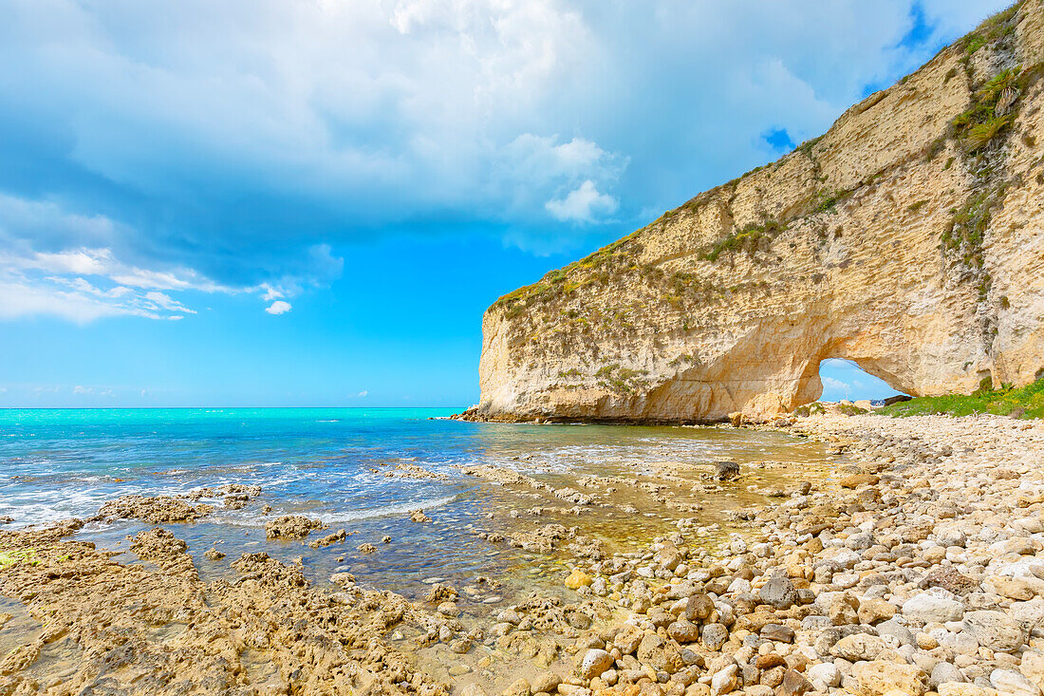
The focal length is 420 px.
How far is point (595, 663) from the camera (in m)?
3.42
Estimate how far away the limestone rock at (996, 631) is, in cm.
266.0
